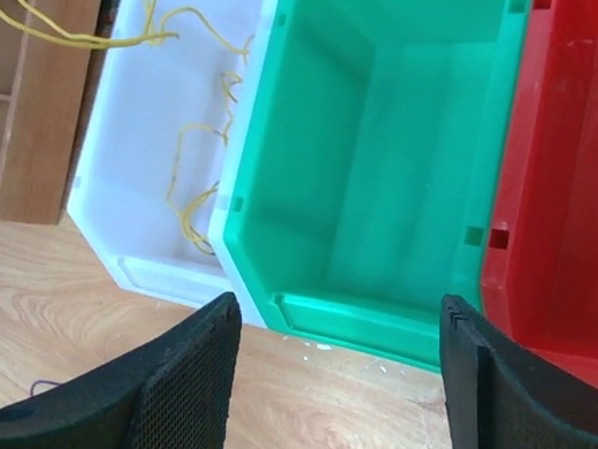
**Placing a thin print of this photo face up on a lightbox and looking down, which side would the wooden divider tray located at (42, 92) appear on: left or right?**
left

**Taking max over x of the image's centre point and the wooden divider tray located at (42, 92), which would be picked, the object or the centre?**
the centre

